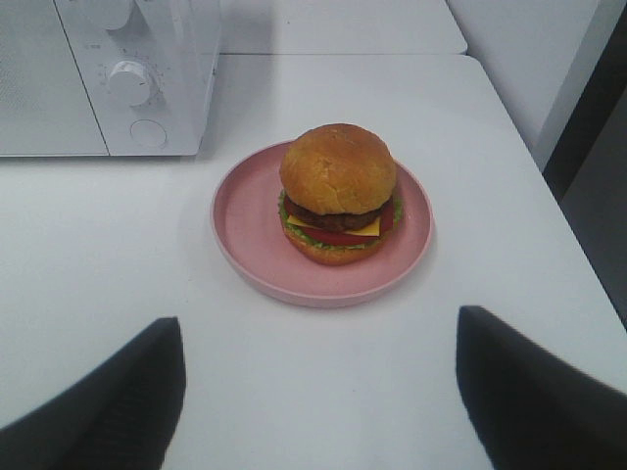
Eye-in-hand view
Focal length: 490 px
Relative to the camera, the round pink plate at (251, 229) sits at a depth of 18.1 in.
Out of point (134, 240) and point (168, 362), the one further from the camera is point (134, 240).
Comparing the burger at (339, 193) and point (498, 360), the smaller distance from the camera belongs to point (498, 360).
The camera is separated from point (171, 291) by 16.6 in.
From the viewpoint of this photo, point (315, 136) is 16.2 in away.
